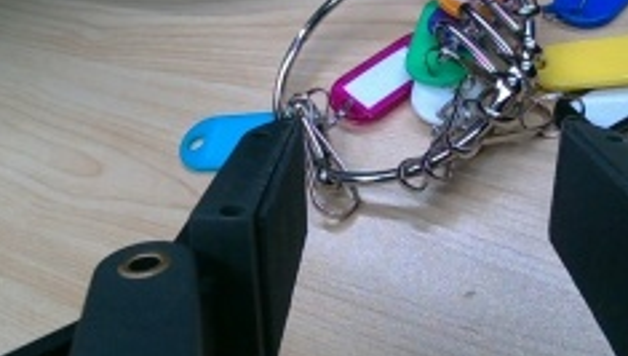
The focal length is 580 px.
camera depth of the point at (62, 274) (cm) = 18.8
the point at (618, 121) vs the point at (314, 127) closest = point at (618, 121)
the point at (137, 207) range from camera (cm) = 19.5
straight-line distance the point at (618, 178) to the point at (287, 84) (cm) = 14.5
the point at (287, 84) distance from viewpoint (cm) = 20.9
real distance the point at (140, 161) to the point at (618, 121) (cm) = 15.4
